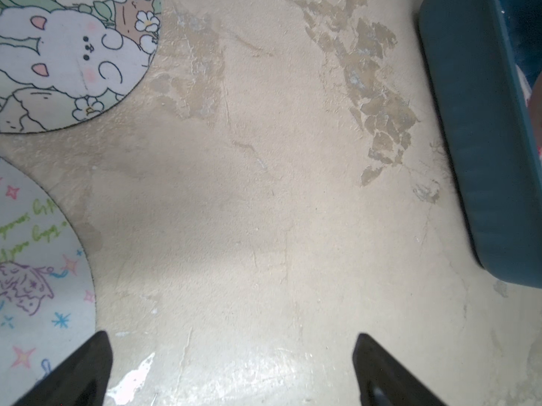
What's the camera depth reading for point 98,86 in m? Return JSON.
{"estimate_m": 0.138}

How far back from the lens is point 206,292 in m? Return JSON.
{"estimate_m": 0.161}

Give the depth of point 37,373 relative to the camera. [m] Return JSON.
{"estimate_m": 0.112}

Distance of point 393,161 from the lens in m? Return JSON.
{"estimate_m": 0.268}

